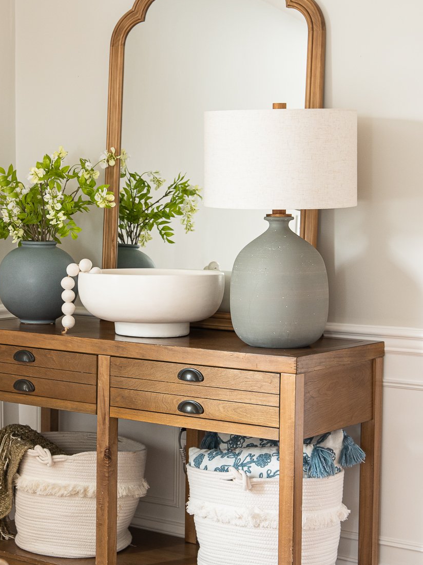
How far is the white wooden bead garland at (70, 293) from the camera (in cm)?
321.1
